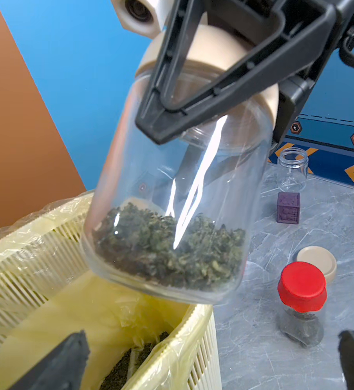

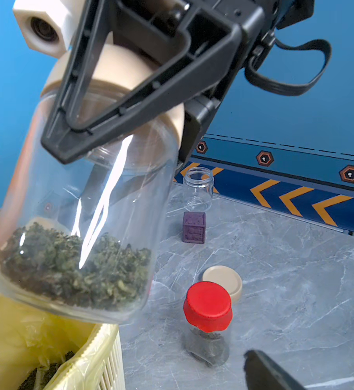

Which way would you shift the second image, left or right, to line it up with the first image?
right
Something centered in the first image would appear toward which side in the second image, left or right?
left
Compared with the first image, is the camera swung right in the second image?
yes
